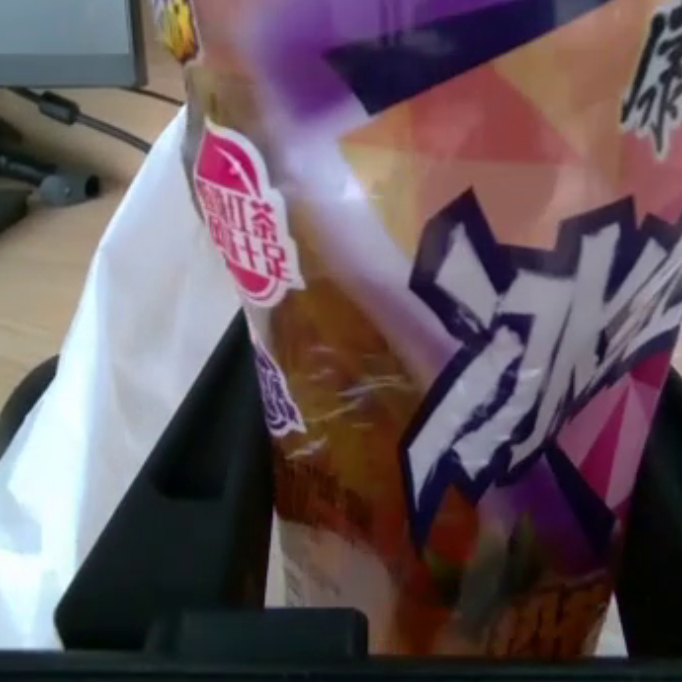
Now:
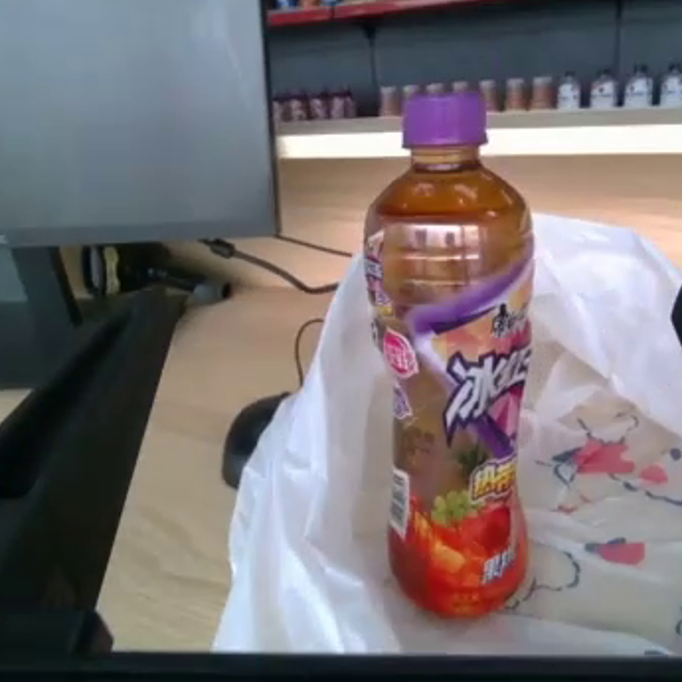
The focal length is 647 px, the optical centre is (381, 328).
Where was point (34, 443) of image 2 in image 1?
on the gripper
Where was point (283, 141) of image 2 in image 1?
out of view
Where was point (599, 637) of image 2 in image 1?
out of view
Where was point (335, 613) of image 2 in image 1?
out of view
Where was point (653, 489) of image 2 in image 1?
out of view
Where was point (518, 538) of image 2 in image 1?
out of view
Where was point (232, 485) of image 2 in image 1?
hidden
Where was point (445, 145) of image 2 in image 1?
out of view
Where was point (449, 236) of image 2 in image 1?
out of view
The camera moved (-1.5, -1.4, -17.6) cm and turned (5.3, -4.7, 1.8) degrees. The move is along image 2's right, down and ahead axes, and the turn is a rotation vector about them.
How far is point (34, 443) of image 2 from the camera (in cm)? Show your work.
In image 1: it moves with the camera, so can't triangulate
Depth ≈ 8.1 cm
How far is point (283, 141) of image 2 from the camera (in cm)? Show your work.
In image 1: out of view, so can't triangulate
Depth ≈ 50.7 cm
